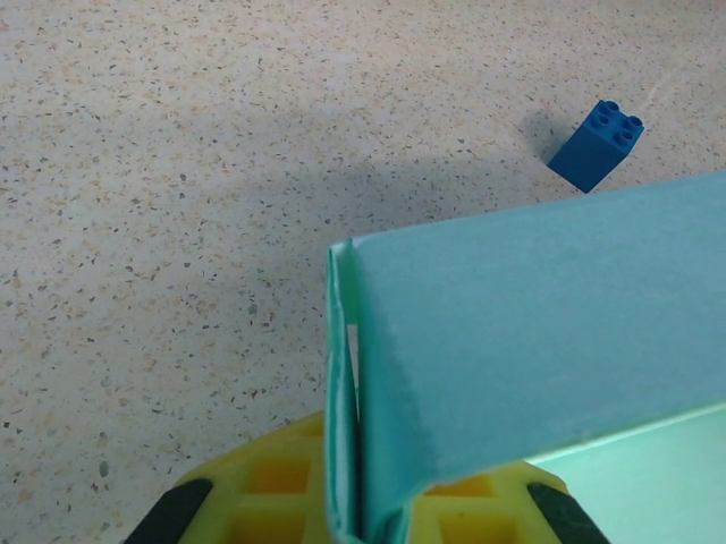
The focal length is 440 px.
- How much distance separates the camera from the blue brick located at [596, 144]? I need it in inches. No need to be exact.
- 10 inches
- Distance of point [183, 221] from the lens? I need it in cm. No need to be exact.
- 22 centimetres
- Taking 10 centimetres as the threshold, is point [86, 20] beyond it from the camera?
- Yep
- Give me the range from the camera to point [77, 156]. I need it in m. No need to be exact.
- 0.23 metres
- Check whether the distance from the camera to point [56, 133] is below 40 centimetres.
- Yep
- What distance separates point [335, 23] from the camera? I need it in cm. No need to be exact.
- 31 centimetres
